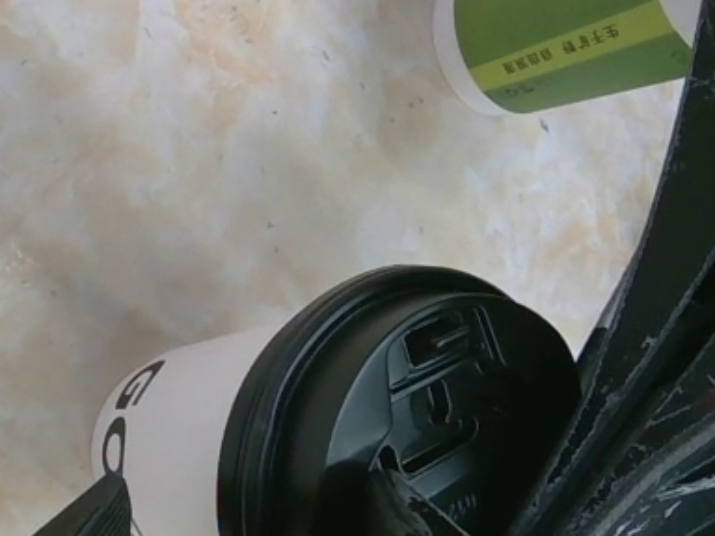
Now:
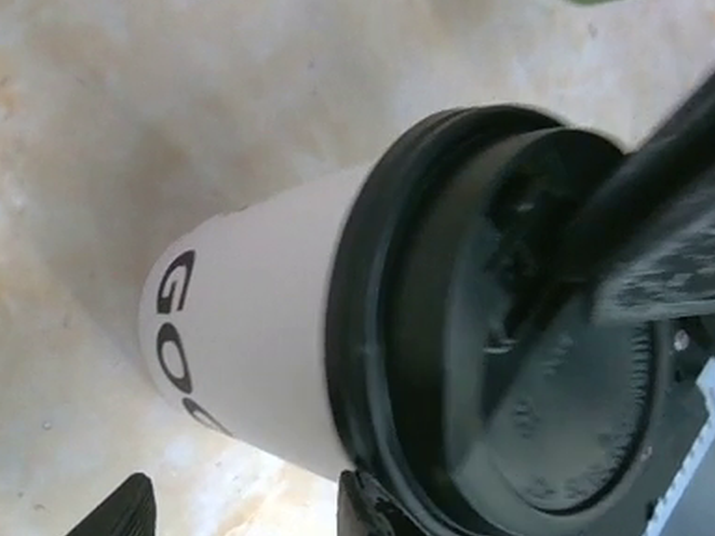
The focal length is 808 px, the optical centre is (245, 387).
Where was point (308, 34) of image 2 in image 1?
[262, 198]
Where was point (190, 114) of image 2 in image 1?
[159, 298]
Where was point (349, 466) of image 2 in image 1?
moved
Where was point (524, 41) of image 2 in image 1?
[476, 152]
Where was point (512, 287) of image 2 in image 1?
moved
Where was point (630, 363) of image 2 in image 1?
moved
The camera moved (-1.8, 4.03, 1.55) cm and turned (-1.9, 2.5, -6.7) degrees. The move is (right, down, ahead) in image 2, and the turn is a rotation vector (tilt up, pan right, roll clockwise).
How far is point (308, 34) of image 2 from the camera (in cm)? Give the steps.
In image 1: (262, 198)
Lens distortion: small
Corrected for the turn = (262, 198) rotated by (1.9, -2.5, 6.7) degrees = (250, 171)
Shift in y = 171 - 34 = 137 px
Pixels from centre = 171 - 387 = -216 px
Depth = (focal length * move down - pixels from centre * move ahead) / shift = (808 * 4.03 - (-216) * 1.55) / 137 = (3256.24 - (-334.8)) / 137 = 3591.04 / 137 = 26.2 cm
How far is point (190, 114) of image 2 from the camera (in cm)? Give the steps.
In image 1: (159, 298)
Lens distortion: small
Corrected for the turn = (159, 298) rotated by (1.9, -2.5, 6.7) degrees = (135, 259)
Shift in y = 259 - 114 = 145 px
Pixels from centre = 259 - 387 = -128 px
Depth = (focal length * move down - pixels from centre * move ahead) / shift = (808 * 4.03 - (-128) * 1.55) / 145 = (3256.24 - (-198.4)) / 145 = 3454.64 / 145 = 23.8 cm
